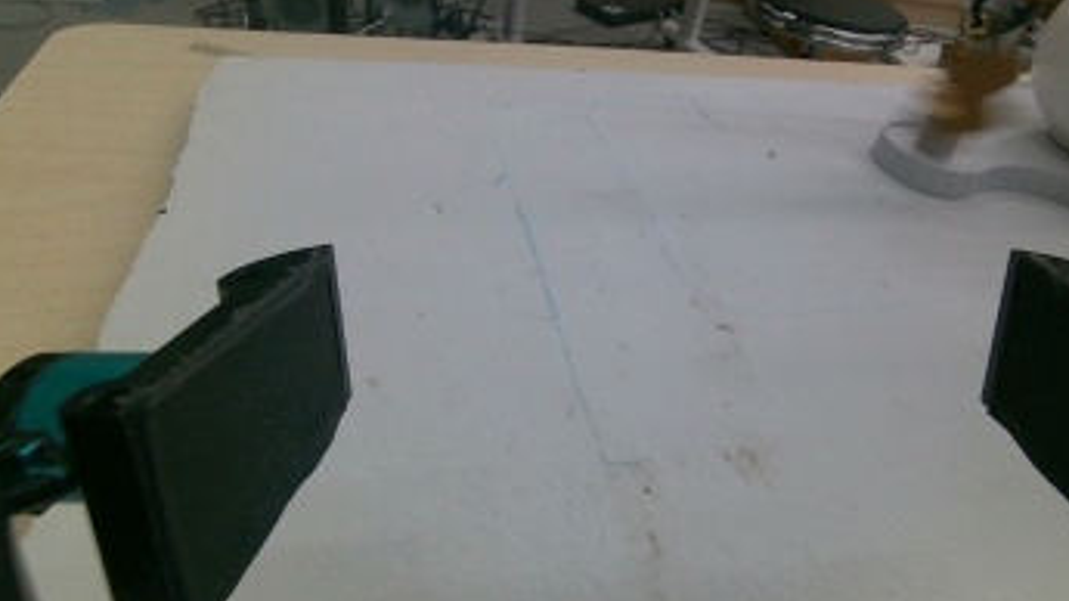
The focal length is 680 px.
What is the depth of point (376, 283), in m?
0.235
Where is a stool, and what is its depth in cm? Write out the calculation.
Pixel: (822, 13)
Edge pixels: (747, 10), (907, 25)
Apparent size = √((907 − 747)² + (25 − 10)²) = 161 px
Real size ≈ 30.8 cm
Distance = focal length × real size ÷ apparent size = 680 × 30.8 ÷ 161 = 130.1 cm
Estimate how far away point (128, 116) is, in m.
0.324
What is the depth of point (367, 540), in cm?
16.5
